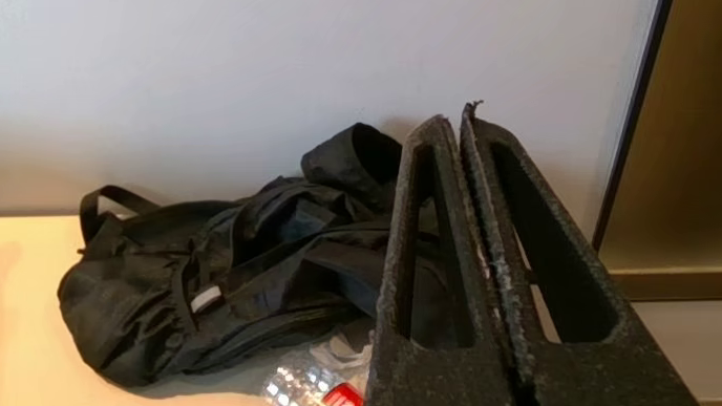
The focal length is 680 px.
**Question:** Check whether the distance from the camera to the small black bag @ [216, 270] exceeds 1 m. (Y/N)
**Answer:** N.

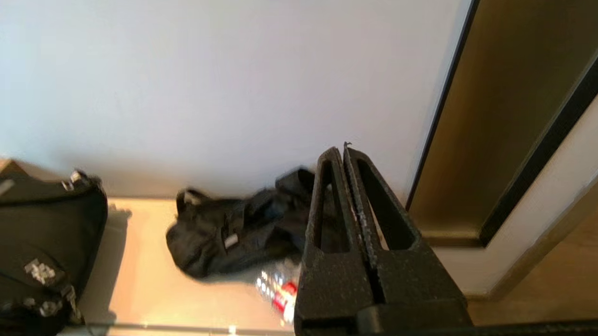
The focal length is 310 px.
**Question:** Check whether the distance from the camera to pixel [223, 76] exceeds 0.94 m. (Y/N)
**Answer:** N.

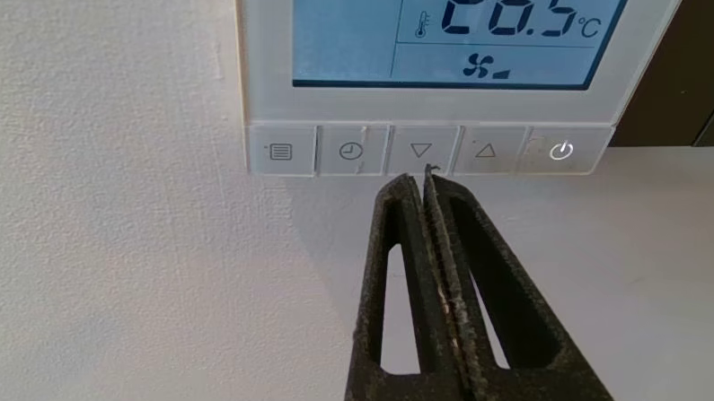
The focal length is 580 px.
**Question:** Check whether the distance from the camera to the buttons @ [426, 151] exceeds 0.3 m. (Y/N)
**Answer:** N.

